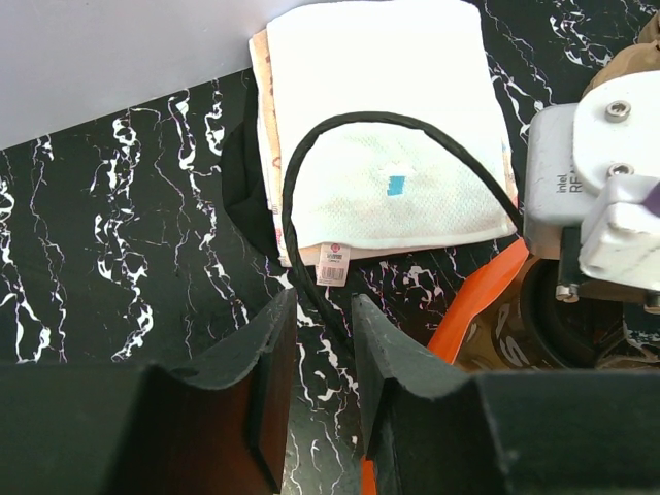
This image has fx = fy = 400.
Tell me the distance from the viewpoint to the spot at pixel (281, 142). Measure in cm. 42.9
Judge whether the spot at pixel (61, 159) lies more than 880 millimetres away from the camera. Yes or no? No.
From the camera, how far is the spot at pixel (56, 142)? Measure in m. 0.479
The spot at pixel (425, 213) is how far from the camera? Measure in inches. 16.4
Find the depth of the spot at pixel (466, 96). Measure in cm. 42.1
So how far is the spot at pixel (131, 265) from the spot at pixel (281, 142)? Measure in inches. 8.2
